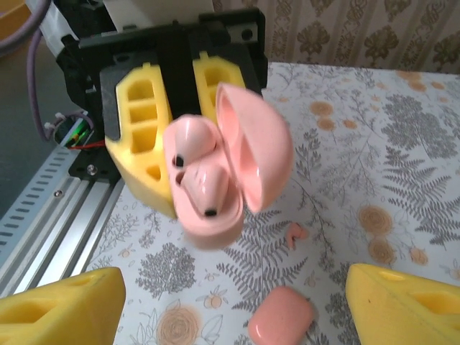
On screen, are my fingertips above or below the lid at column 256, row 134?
The fingertips appear below the lid at column 256, row 134 in the frame.

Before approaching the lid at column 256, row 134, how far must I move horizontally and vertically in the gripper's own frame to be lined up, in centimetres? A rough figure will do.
1 centimetre to the right / 5 centimetres up.

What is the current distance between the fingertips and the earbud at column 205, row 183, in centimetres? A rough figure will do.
roughly 4 centimetres

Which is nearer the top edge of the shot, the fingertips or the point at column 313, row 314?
The fingertips are nearer the top of the shot than the point at column 313, row 314.

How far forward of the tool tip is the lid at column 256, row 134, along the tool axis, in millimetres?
About 5 millimetres.

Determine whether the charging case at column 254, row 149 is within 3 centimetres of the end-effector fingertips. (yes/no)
no

